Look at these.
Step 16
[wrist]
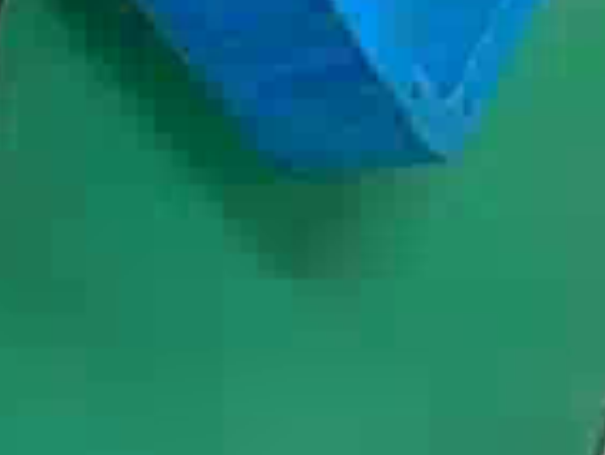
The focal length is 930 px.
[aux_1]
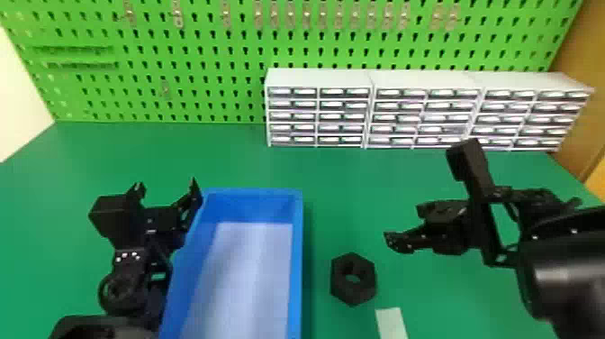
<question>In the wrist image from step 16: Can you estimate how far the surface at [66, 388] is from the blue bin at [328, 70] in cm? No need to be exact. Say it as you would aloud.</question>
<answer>sixteen centimetres</answer>
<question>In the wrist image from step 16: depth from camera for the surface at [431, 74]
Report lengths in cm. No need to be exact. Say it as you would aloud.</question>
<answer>thirty-nine centimetres</answer>
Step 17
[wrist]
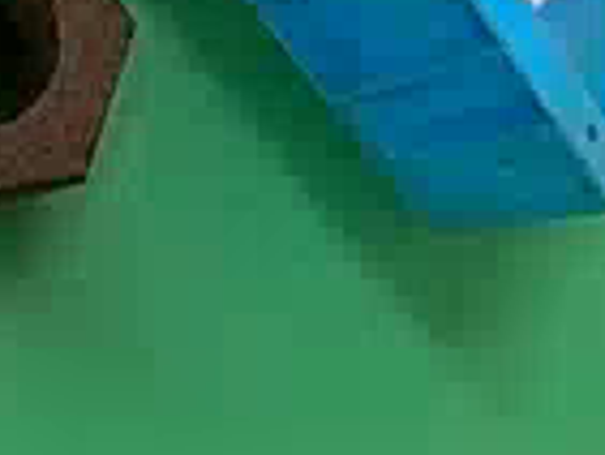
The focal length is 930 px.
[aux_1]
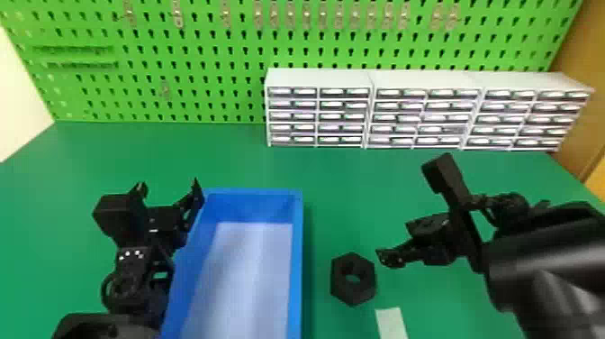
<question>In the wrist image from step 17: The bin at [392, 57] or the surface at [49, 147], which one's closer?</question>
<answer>the surface at [49, 147]</answer>
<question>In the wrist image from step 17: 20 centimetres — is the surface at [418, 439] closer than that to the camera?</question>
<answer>no</answer>
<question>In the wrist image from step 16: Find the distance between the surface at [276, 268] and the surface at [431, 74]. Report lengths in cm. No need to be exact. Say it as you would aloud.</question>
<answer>twelve centimetres</answer>
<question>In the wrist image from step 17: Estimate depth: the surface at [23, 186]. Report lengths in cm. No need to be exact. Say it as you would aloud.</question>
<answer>twenty-five centimetres</answer>
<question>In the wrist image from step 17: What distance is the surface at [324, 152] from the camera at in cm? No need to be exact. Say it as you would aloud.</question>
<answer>thirty-seven centimetres</answer>
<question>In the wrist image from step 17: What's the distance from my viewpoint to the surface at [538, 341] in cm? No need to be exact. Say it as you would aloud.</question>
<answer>forty-four centimetres</answer>
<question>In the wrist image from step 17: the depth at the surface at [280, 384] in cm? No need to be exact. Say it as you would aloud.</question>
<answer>thirty-five centimetres</answer>
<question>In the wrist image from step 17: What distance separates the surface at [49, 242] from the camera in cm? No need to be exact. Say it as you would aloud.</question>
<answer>thirty centimetres</answer>
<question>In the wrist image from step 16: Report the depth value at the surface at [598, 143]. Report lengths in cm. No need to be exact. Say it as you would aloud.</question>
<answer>sixty-seven centimetres</answer>
